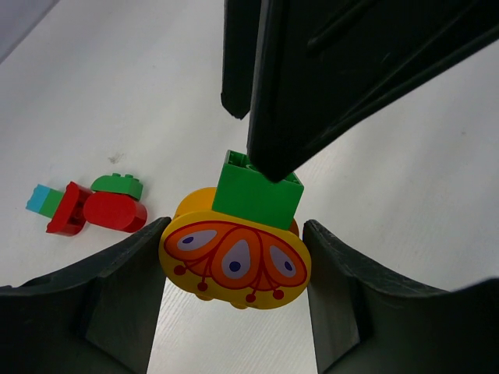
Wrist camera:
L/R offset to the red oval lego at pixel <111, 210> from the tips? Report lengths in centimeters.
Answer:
Left 14.4 cm
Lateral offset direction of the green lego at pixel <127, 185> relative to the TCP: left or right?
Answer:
Left
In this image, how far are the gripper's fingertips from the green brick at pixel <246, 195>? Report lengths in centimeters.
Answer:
Around 4.0 cm
